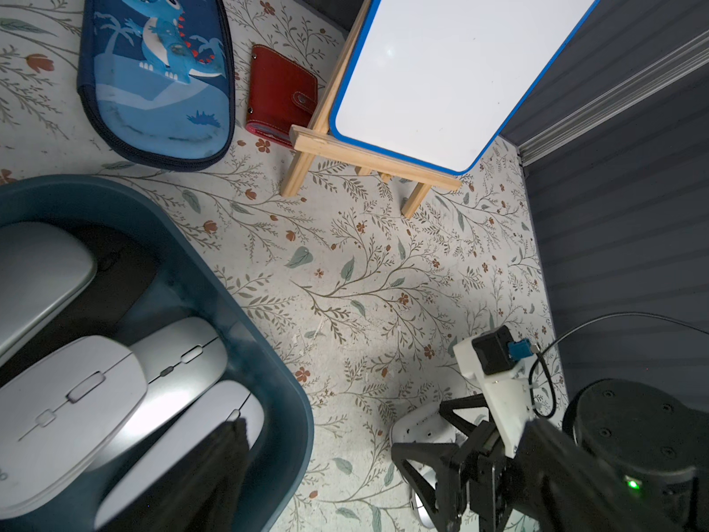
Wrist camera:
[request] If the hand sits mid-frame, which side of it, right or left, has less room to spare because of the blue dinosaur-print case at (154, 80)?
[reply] left
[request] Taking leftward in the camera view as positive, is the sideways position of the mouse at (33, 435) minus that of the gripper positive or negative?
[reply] positive
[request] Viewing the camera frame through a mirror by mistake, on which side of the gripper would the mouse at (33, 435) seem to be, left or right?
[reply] right
